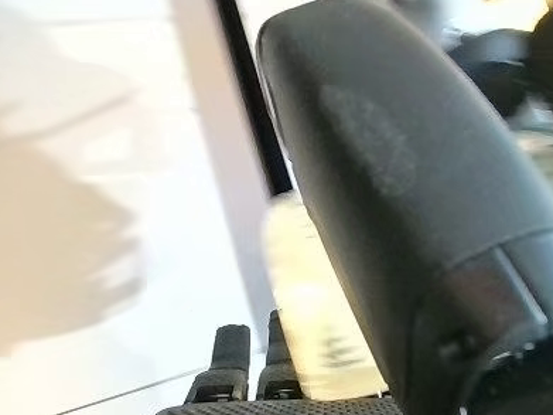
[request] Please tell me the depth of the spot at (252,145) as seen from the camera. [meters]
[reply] 0.340 meters
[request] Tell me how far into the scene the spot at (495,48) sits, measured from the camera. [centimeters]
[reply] 16.5 centimeters
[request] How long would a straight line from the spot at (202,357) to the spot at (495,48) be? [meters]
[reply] 0.300 meters
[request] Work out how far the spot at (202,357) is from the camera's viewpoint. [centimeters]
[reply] 35.2 centimeters
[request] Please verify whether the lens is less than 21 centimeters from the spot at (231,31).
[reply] nope
